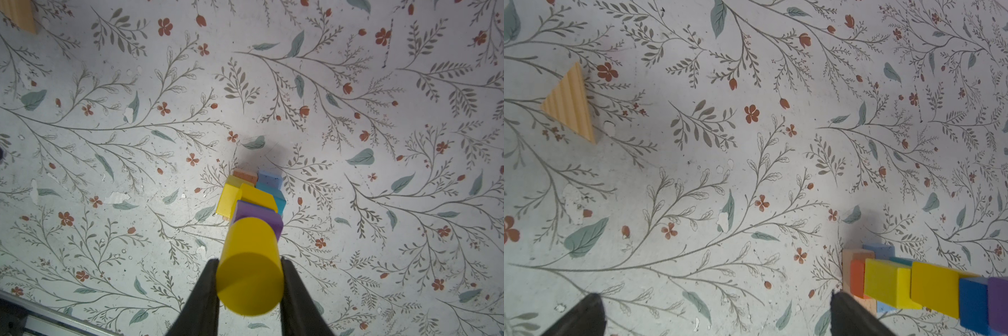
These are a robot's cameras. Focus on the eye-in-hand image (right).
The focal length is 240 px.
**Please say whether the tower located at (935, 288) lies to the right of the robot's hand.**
Yes

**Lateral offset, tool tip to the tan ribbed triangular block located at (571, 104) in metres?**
Left by 0.10 m

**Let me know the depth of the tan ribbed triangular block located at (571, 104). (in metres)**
Approximately 0.17 m

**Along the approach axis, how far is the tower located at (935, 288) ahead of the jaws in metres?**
Approximately 0.06 m

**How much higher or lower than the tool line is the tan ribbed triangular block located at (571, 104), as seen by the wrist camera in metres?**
Up by 0.05 m

